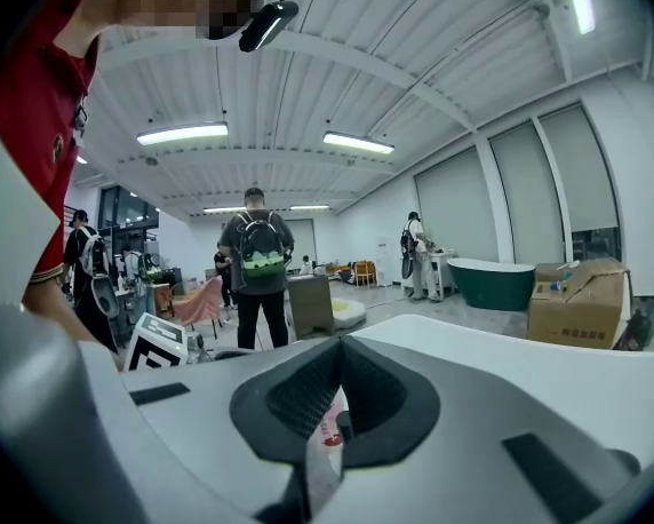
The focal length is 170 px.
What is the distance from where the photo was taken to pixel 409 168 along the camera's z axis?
3.48 m

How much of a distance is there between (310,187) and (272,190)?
1.06m

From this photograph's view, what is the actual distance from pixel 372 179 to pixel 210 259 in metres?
5.47

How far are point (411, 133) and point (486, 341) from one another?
3.34 metres

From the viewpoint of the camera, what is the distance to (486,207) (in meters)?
2.16

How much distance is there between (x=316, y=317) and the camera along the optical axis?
2.02 metres

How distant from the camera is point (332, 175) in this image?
13.075ft

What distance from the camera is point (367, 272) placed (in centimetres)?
490.4

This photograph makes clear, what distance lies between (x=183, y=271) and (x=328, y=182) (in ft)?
17.54

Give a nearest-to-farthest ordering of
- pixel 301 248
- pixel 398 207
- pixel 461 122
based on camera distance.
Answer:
pixel 461 122, pixel 398 207, pixel 301 248

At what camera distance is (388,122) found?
2176mm

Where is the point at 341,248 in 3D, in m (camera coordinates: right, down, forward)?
(0.542, -0.500, 6.536)

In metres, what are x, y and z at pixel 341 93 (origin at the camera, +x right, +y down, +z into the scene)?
(0.141, -2.117, 1.610)

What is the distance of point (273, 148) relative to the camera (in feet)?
8.60

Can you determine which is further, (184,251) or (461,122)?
(184,251)

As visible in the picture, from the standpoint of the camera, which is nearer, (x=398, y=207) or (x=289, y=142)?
(x=289, y=142)

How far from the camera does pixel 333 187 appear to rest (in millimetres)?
4705
